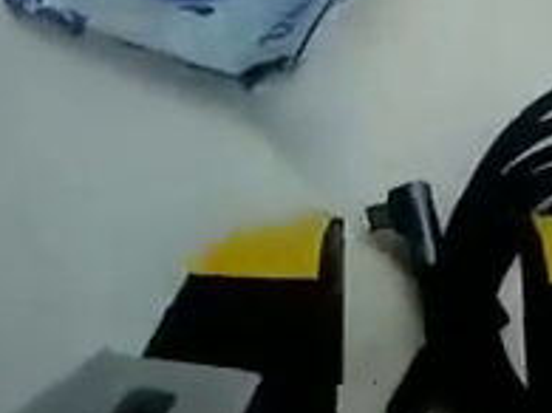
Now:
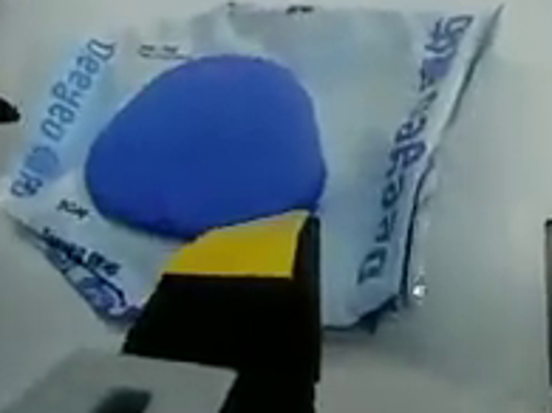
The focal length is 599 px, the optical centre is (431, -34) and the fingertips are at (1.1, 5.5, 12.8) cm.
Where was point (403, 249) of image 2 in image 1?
[308, 26]
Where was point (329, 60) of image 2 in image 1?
out of view
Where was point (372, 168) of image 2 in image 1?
out of view
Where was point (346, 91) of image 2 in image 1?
out of view
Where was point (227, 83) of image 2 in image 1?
out of view
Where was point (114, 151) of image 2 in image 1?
out of view
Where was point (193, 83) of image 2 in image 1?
out of view
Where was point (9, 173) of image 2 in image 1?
out of view
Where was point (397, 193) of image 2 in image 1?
out of view
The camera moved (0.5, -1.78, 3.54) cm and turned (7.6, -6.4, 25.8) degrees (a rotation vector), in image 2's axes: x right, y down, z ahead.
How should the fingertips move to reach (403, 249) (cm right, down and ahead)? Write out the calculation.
Match in image 1: (308, 26)
Lens distortion: too large to triangulate
Depth by eye ≈ 12.5 cm
Right of the camera ≈ -0.7 cm
Down from the camera ≈ 6.4 cm
Offset = (right, down, depth) − fingertips = (-0.7, 6.4, 12.5) − (1.1, 5.5, 12.8) = (-1.8, 0.9, -0.3) cm
If I closed now, would that point be between the fingertips? yes
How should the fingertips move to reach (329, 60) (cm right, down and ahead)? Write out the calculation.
Match in image 1: out of view, so can't triangulate
Depth by eye ≈ 20.3 cm
Right of the camera = (x − centre x) × depth ÷ focal length = (329 − 431) × 20.3 ÷ 599 = -3.5 cm
Down from the camera = (y − centre y) × depth ÷ focal length = (60 − (-34)) × 20.3 ÷ 599 = 3.2 cm
Offset = (right, down, depth) − fingertips = (-3.5, 3.2, 20.3) − (1.1, 5.5, 12.8) = (-4.6, -2.3, 7.5) cm
If I closed now, would that point be between the fingertips? no
